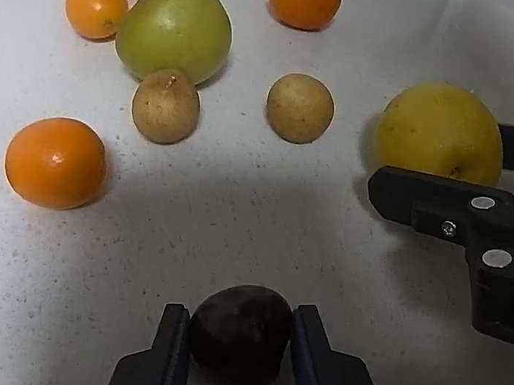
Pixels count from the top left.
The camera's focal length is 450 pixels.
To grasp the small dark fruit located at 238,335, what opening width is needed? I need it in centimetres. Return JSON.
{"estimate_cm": 2.5}
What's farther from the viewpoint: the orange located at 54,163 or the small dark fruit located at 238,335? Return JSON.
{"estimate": "orange"}
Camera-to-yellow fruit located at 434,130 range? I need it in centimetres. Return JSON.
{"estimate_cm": 13.7}
